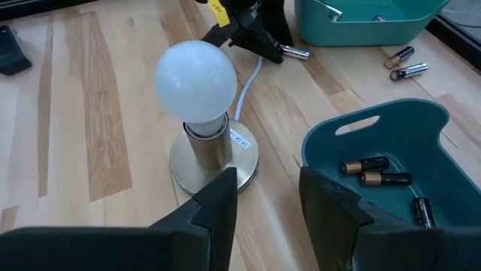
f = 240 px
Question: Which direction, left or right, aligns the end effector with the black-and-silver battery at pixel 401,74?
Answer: Looks like right.

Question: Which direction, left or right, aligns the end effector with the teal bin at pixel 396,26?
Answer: Looks like right.

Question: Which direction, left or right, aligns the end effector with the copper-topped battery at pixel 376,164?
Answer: Looks like right.

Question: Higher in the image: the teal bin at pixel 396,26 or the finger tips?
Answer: The teal bin at pixel 396,26 is higher in the image.

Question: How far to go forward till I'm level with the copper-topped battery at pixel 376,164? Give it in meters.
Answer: About 0.135 meters, forward only.

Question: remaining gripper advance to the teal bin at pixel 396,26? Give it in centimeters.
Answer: 27.6 centimeters forward.

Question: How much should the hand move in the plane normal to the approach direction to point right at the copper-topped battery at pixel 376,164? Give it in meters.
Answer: Move 0.131 meters right and 0.063 meters down.

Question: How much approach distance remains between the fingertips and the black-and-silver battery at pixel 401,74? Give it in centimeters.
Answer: 24.3 centimeters more.

